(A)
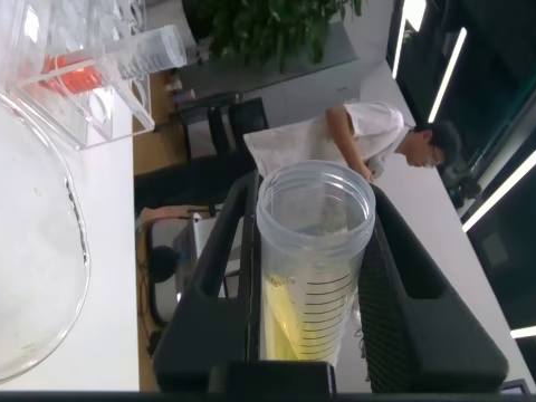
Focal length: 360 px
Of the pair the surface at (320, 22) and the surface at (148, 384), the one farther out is the surface at (320, 22).
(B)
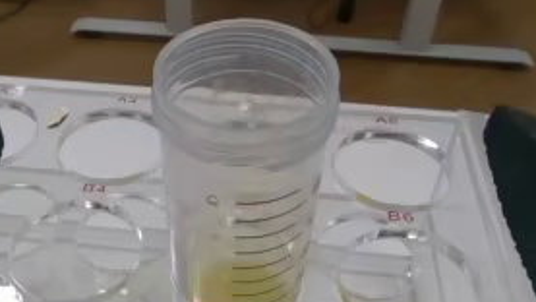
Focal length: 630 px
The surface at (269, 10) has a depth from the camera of 6.0 feet.
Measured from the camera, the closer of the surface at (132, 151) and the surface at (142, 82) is the surface at (132, 151).
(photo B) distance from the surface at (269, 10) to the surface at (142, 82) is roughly 1.6 feet
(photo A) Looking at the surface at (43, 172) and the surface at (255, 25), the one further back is the surface at (255, 25).
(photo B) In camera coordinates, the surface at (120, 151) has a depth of 0.6 feet.
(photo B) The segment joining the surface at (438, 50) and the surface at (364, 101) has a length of 0.9 feet.
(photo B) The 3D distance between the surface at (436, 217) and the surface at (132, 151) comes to 0.3 feet.
